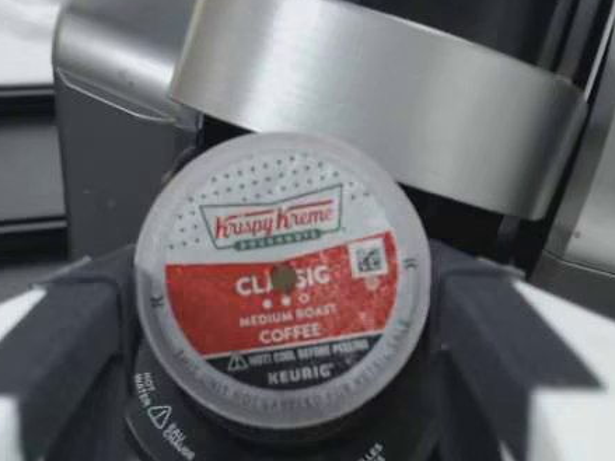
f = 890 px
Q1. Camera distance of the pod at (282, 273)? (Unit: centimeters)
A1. 11.4cm

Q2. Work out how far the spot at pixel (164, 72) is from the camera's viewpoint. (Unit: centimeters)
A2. 28.9cm

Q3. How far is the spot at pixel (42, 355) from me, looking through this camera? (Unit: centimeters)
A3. 7.9cm

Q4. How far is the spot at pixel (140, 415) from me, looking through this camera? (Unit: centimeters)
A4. 22.6cm

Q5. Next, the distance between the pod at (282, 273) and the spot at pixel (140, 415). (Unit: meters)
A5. 0.126m

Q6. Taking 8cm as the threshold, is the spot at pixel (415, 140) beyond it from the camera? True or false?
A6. True

